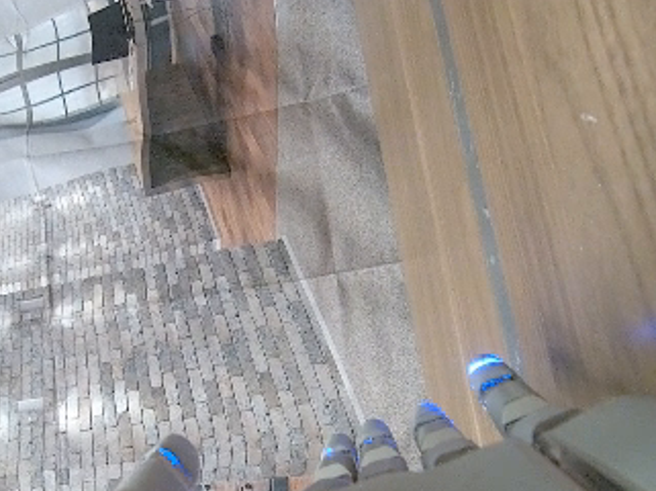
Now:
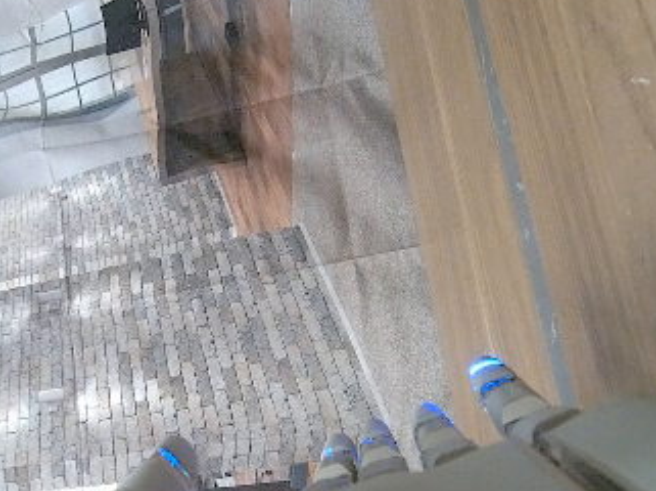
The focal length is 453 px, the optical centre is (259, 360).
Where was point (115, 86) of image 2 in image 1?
[100, 96]
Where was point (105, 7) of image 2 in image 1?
[92, 16]
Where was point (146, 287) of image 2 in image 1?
[129, 297]
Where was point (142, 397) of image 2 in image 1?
[123, 409]
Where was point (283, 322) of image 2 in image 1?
[264, 334]
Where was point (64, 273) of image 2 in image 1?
[46, 281]
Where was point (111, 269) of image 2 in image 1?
[94, 278]
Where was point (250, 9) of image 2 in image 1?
[236, 22]
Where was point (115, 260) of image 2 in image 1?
[98, 270]
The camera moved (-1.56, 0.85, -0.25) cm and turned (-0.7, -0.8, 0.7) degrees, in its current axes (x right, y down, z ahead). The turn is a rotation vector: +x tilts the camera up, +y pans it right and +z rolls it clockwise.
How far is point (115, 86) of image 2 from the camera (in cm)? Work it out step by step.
In image 1: (100, 96)
Lens distortion: small, but non-square pixels can throw off triangulation
Estimated depth ≈ 65.6 cm
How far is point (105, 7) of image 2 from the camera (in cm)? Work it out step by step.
In image 1: (92, 16)
Lens distortion: small, but non-square pixels can throw off triangulation
Estimated depth ≈ 66.9 cm
